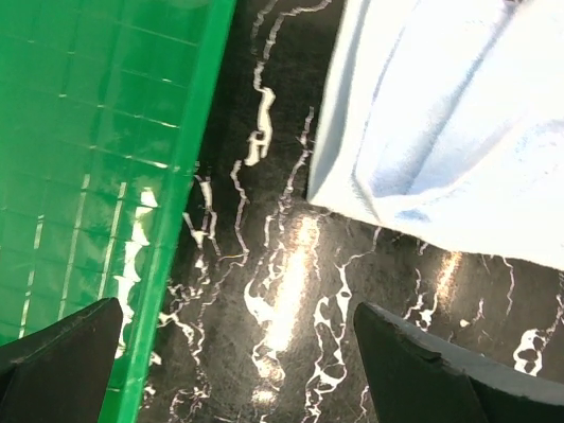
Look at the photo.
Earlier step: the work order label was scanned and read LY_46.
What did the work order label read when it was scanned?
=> LY_46
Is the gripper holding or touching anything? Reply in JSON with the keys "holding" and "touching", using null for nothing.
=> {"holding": null, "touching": null}
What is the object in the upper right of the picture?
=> It is a piece of white cloth with some folds in it.
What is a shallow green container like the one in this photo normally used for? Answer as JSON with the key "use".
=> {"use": "holding or carrying items"}
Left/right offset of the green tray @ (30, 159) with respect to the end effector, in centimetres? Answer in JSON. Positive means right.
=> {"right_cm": -14.4}
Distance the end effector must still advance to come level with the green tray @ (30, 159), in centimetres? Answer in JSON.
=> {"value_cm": 14.8}
